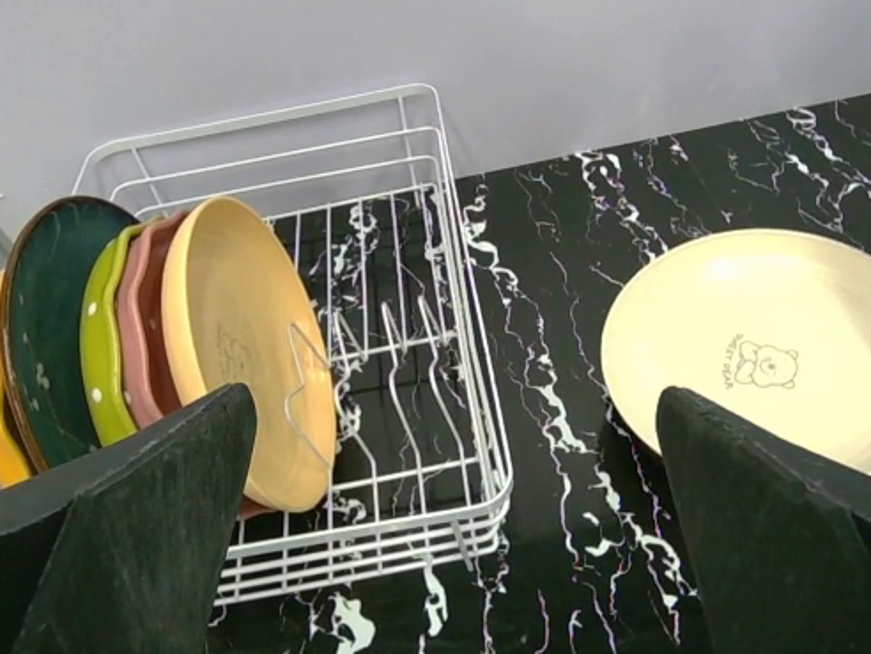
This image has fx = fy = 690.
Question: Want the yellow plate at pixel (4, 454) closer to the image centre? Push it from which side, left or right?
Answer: left

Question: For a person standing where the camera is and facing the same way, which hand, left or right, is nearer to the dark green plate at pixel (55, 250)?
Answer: left

